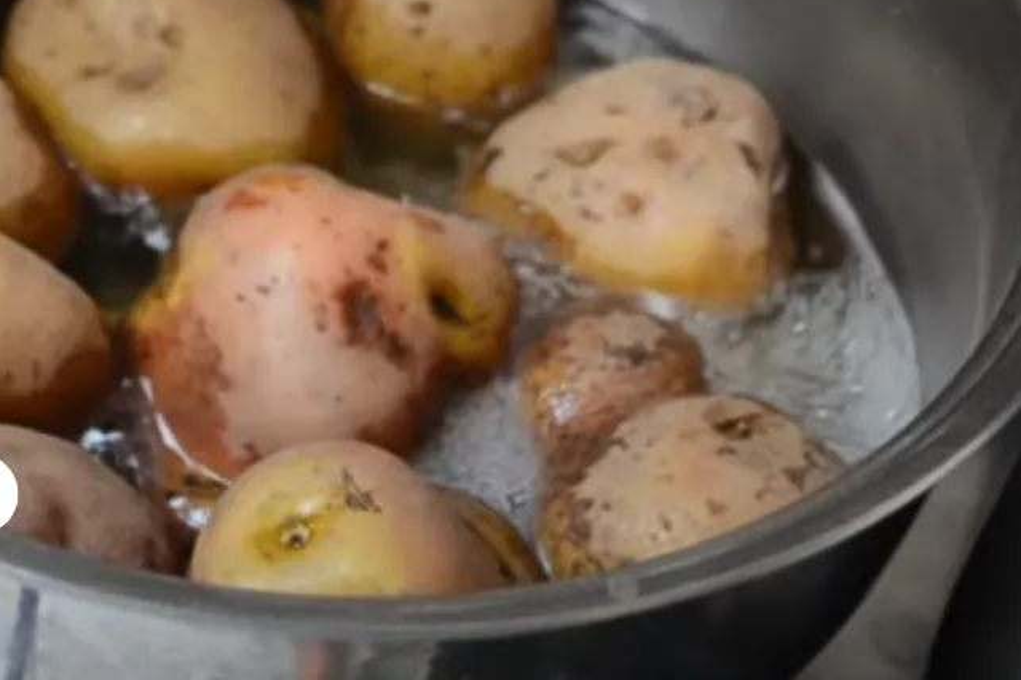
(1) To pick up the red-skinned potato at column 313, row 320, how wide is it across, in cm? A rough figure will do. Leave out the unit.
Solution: 5
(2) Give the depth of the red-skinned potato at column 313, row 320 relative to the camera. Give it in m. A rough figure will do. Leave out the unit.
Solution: 0.54
